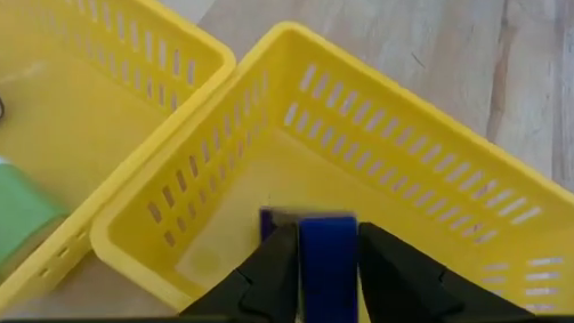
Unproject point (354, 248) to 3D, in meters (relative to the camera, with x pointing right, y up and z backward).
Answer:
(0.017, -0.022, -0.093)

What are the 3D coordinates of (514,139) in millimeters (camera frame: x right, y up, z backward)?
(146, 14, -235)

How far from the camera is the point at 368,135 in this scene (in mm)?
172

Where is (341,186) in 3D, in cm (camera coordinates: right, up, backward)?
(2.8, -1.3, -18.9)

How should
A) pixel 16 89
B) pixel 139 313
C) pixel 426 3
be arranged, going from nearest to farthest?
pixel 139 313 → pixel 16 89 → pixel 426 3

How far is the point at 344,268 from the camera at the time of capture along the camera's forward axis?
0.300 ft

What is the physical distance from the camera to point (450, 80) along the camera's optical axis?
245 mm

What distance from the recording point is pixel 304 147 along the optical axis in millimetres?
195

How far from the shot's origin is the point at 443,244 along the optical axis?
187 millimetres

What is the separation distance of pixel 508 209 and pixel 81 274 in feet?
0.597

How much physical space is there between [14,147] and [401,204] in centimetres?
18.2

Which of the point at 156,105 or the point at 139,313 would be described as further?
the point at 156,105

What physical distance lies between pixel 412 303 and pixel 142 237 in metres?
0.093

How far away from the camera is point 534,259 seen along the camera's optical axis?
15.2cm

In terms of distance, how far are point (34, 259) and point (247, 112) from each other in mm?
93

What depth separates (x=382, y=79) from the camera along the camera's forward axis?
15.3 cm

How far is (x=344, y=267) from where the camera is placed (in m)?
0.092

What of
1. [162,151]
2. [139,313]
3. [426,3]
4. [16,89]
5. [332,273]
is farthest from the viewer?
[426,3]

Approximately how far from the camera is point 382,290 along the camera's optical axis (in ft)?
0.272

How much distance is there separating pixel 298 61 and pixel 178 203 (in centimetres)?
7.9

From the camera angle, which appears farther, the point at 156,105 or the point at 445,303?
the point at 156,105

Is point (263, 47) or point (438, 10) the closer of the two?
point (263, 47)

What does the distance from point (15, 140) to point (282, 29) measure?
126mm
